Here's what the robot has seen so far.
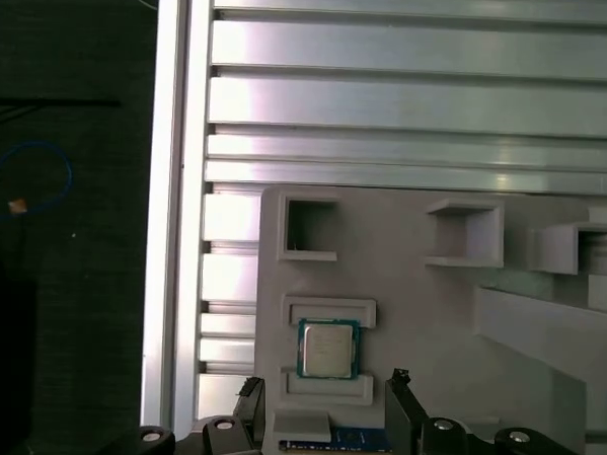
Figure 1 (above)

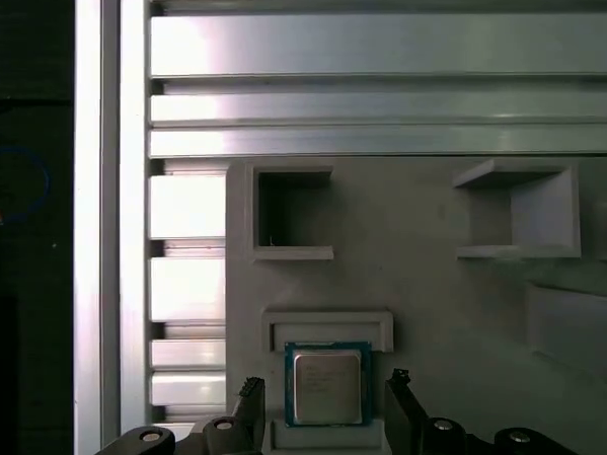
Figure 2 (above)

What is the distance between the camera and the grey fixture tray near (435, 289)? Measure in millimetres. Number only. 188
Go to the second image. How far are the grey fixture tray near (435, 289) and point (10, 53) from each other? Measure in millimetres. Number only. 1340
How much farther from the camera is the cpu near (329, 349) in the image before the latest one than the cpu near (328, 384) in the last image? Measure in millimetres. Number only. 74
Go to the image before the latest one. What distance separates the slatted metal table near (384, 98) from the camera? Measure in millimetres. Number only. 274
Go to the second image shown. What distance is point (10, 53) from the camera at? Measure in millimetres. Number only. 1085
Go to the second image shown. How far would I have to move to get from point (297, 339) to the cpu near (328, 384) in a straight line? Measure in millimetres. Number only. 23
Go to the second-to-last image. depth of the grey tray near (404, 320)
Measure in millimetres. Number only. 261
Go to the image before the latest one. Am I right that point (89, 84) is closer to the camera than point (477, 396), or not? No.
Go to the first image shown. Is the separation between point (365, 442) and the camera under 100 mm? No.
